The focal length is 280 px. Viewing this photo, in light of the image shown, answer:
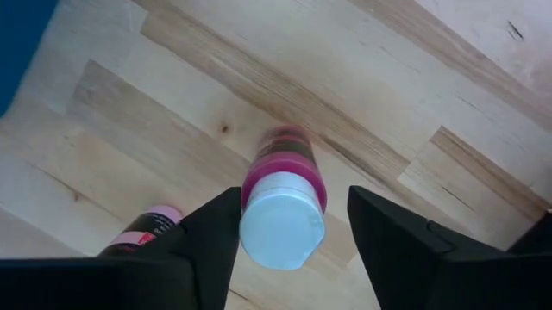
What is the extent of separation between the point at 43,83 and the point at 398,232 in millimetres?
219

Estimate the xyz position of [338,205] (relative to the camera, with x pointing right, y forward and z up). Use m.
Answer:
(0.043, 0.189, -0.035)

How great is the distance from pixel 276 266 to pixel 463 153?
0.151 metres

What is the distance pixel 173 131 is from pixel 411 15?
15.8cm

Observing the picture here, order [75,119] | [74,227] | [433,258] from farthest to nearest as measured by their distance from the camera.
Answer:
[74,227] > [75,119] > [433,258]

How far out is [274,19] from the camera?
0.161 metres

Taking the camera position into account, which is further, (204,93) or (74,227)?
(74,227)

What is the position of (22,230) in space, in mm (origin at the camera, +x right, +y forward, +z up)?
(-188, 208, -58)

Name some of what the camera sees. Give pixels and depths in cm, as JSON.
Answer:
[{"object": "white cap", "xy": [283, 214], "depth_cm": 8.4}]

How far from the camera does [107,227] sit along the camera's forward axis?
20.4 cm

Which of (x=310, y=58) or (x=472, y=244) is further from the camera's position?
(x=310, y=58)

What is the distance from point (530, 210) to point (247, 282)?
0.199 meters

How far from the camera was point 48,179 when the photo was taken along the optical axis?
196 millimetres

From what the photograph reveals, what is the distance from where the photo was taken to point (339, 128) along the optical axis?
17.5 centimetres

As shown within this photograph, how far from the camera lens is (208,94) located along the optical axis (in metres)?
0.174

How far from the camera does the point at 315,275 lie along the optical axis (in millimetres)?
205

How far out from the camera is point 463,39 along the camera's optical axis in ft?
0.518

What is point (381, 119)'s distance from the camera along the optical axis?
172 millimetres
